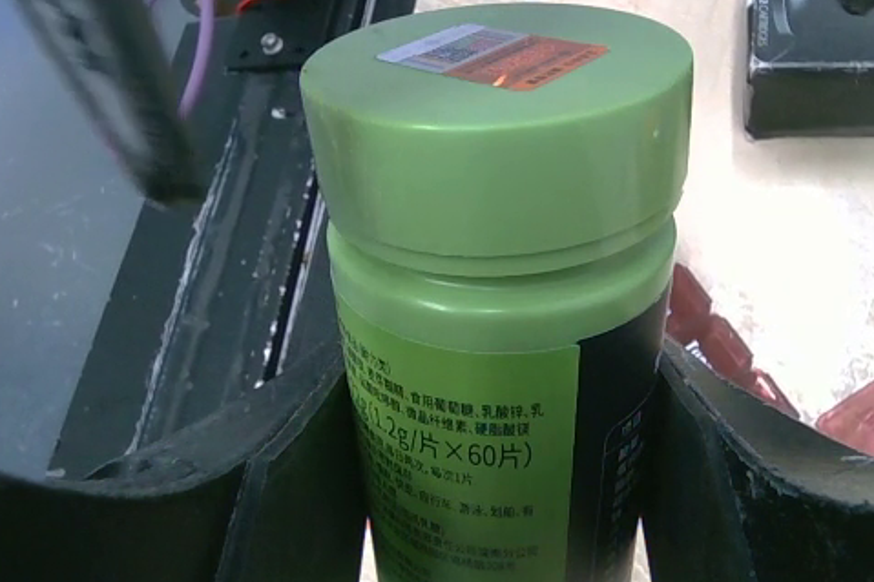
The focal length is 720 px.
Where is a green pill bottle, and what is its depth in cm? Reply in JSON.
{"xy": [500, 146], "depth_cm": 7.2}
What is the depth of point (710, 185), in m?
0.350
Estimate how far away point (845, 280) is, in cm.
31.4
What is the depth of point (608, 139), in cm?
7.5
